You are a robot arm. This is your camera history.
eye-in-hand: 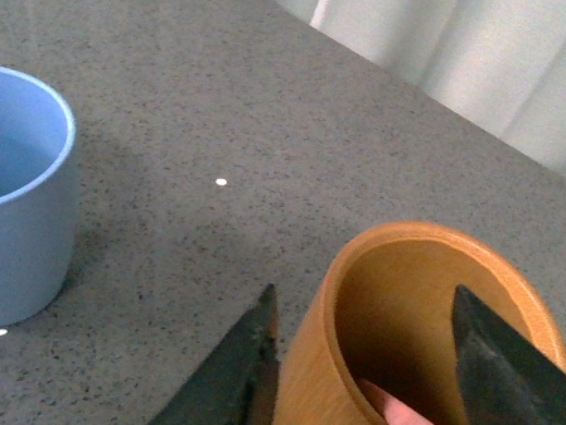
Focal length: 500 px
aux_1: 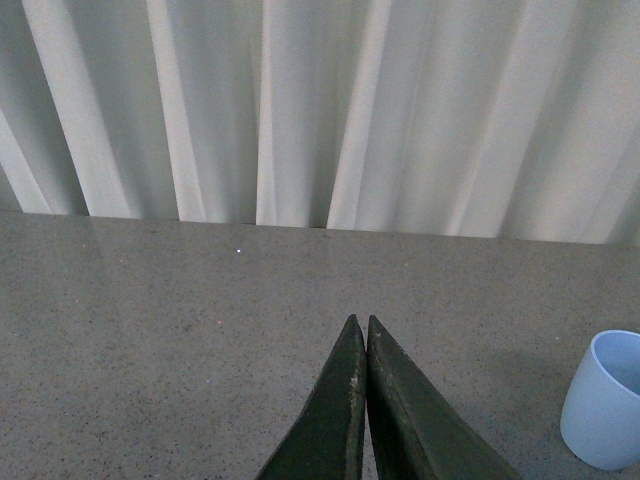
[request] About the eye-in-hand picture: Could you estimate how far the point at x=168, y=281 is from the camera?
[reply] 272 mm.
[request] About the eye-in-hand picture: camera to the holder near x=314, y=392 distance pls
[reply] 139 mm.
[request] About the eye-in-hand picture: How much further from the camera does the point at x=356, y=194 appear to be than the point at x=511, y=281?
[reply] 188 mm.
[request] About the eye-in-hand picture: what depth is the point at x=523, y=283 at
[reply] 160 mm.
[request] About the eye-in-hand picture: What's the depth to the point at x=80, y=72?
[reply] 367 mm.
